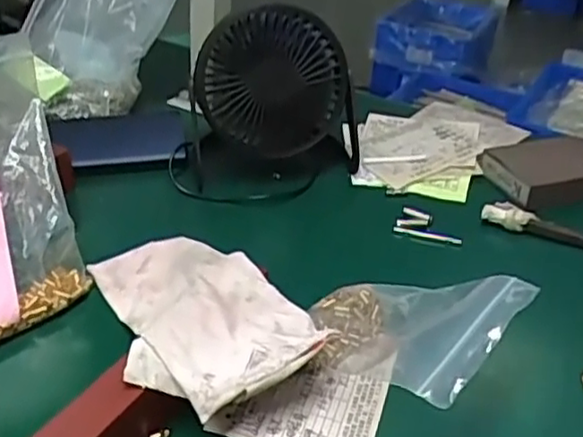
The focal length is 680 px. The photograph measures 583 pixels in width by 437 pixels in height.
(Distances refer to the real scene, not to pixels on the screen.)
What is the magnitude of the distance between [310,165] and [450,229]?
6.39 inches

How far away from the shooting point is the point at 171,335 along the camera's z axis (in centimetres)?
37.0

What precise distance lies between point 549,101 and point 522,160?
33.26 inches

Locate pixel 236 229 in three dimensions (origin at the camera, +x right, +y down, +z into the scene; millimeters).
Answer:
(-46, 9, 573)

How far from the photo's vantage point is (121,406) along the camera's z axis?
1.108 ft

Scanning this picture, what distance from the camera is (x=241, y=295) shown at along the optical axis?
399 millimetres

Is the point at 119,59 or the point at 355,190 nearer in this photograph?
the point at 355,190

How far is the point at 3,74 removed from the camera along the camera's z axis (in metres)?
0.631

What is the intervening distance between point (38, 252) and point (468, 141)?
1.282ft

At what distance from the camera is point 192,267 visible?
44.3 centimetres

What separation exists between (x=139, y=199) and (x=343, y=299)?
0.230 m

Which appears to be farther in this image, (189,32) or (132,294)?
(189,32)

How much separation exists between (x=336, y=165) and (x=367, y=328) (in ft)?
0.745

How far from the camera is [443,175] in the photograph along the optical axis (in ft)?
1.929

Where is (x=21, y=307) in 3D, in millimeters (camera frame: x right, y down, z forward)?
(-170, 56, 423)

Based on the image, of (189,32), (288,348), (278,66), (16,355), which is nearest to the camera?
(288,348)

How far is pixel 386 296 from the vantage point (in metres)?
0.427

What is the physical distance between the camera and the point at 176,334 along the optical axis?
1.214ft

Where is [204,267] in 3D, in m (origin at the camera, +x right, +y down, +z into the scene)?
(-0.054, 0.031, 0.425)

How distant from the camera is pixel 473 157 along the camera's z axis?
1.970ft

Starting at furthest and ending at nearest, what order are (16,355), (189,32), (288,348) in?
1. (189,32)
2. (16,355)
3. (288,348)

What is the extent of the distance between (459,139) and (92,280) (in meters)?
0.357

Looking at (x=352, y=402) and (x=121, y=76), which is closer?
(x=352, y=402)
